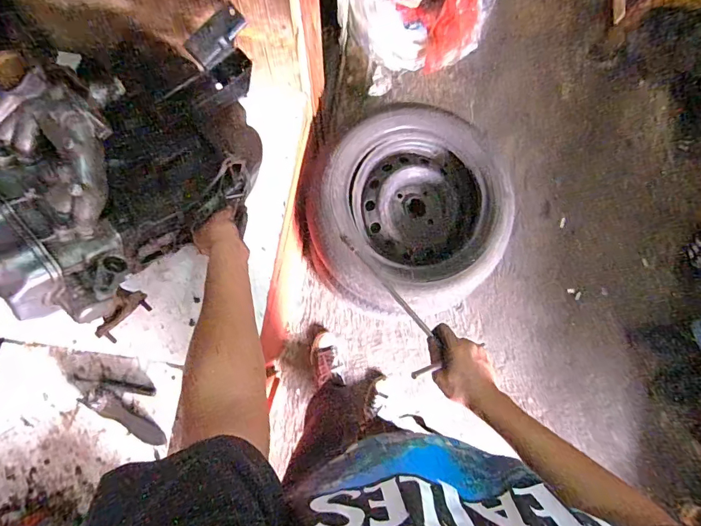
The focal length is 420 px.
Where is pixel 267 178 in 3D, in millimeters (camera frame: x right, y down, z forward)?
(-176, -179, 903)

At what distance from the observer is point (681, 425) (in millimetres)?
1387

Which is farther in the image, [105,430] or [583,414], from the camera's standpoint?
[583,414]

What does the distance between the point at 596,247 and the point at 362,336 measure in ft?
3.02

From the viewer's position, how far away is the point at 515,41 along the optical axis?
1887mm

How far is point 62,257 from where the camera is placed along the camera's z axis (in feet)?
1.86

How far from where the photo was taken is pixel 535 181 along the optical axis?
1651 mm

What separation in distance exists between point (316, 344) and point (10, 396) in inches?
33.55

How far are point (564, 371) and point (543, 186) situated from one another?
2.269 ft

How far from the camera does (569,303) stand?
155.4 cm

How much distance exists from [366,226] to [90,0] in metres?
0.71

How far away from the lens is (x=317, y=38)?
3.032ft

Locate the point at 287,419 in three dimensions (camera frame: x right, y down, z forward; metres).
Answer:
(-0.211, 0.523, 1.419)

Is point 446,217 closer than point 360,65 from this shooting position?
Yes

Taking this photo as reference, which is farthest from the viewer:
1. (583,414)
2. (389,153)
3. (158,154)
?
(583,414)

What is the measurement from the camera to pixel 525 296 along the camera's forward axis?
1562 millimetres

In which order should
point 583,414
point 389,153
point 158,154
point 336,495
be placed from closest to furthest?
point 336,495 < point 158,154 < point 389,153 < point 583,414

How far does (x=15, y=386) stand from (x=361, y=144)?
2.909 ft

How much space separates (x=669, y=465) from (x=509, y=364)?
58.2 centimetres

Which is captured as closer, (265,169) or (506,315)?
(265,169)

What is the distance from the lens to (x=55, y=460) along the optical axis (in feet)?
2.58

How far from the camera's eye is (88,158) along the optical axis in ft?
1.86

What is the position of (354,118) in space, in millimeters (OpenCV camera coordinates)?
(16, -551, 1614)
